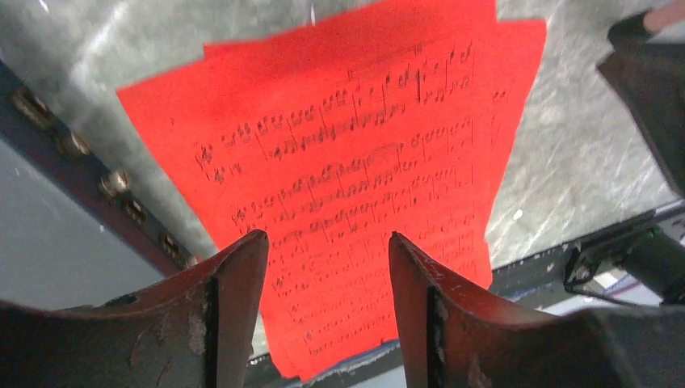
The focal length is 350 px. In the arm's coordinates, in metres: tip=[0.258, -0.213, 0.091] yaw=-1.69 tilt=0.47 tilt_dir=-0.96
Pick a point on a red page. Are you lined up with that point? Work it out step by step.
Red page: pixel (281, 162)
Going straight down, the gripper lands at: (285, 157)
Gap right in the picture ≈ -0.003 m
Gap up in the picture ≈ -0.003 m
Picture right, in the arm's axes = (cos(yaw), sin(yaw)) = (cos(-1.69), sin(-1.69)) = (-0.119, -0.993)
Picture up, in the arm's axes = (-sin(yaw), cos(yaw)) = (0.993, -0.119)
Move = gap right × picture right + gap up × picture up = -0.003 × (-0.119, -0.993) + (-0.003) × (0.993, -0.119) = (-0.003, 0.003) m
Goal = tip + move = (0.258, -0.213) + (-0.003, 0.003) = (0.255, -0.210) m
Distance to move = √((-0.003)² + 0.003²) = 0.004 m
Lined up (within 0.02 m)? 0.004 < 0.02, so yes
